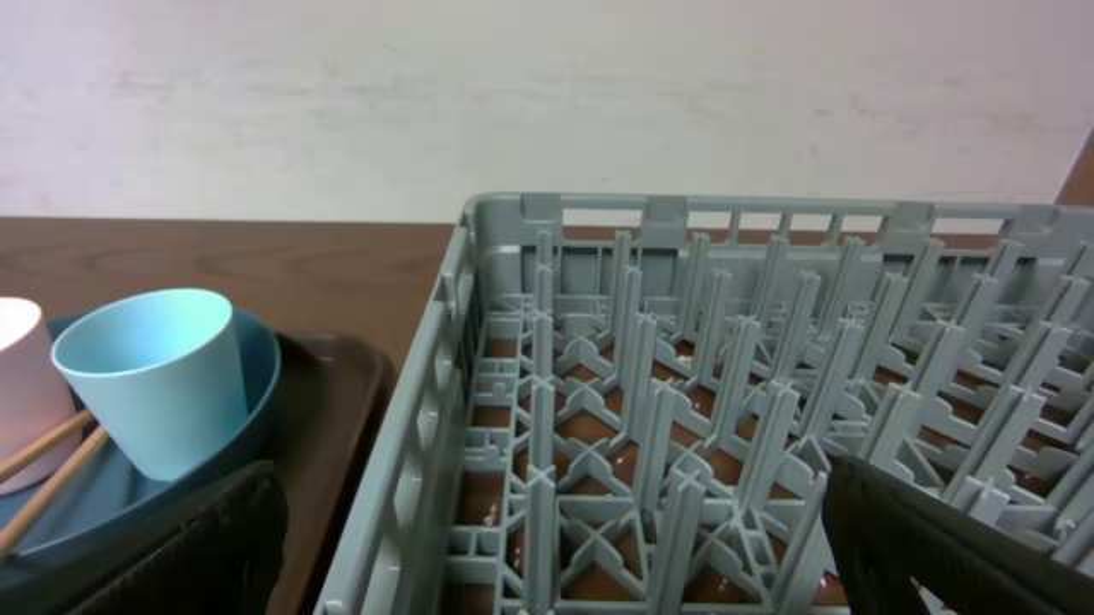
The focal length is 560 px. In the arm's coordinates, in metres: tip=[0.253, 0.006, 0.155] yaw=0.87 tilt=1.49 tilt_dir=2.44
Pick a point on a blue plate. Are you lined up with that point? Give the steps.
Blue plate: at (111, 496)
Spot straight below the gripper: below the image
Offset right in the image ≈ -0.226 m
Offset up in the image ≈ 0.133 m
Image right, in the arm's axes = (cos(yaw), sin(yaw)) = (cos(0.87), sin(0.87)) = (0.645, 0.764)
Image up, in the arm's axes = (-sin(yaw), cos(yaw)) = (-0.764, 0.645)
Move = offset right × image right + offset up × image up = -0.226 × (0.645, 0.764) + 0.133 × (-0.764, 0.645) = (-0.247, -0.087) m
New position = tip + move = (0.253, 0.006) + (-0.247, -0.087) = (0.006, -0.081) m
Length of the move = √((-0.247)² + (-0.087)²) = 0.262 m
Lined up (within 0.02 m)? 0.262 ≥ 0.02, so no
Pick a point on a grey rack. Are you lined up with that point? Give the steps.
Grey rack: at (715, 339)
Spot straight below the gripper: below the image
Offset right in the image ≈ 0.110 m
Offset up in the image ≈ 0.238 m
Image right, in the arm's axes = (cos(yaw), sin(yaw)) = (cos(0.87), sin(0.87)) = (0.645, 0.764)
Image up, in the arm's axes = (-sin(yaw), cos(yaw)) = (-0.764, 0.645)
Move = offset right × image right + offset up × image up = 0.110 × (0.645, 0.764) + 0.238 × (-0.764, 0.645) = (-0.111, 0.238) m
New position = tip + move = (0.253, 0.006) + (-0.111, 0.238) = (0.142, 0.244) m
Length of the move = √((-0.111)² + 0.238²) = 0.263 m
Lined up (within 0.02 m)? 0.263 ≥ 0.02, so no
